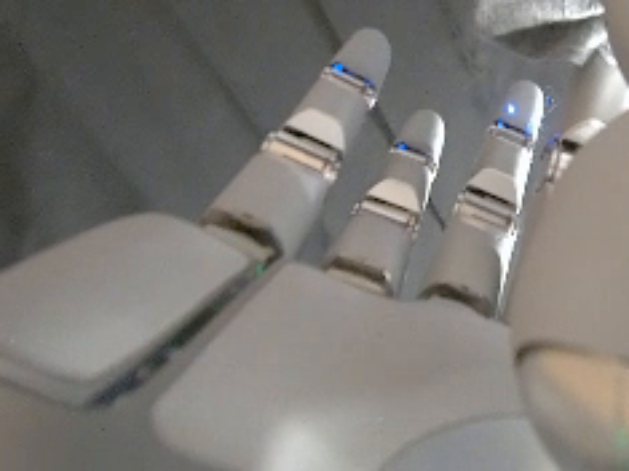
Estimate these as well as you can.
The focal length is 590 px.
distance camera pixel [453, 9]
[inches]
Close to 20.0 in.

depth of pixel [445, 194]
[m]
It's roughly 0.517 m from the lens.

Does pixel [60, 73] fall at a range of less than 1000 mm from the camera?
Yes

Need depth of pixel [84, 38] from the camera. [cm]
Estimated at 43.9 cm.

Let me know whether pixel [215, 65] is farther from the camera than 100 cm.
No

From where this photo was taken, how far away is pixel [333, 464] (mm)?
Approximately 61 mm.

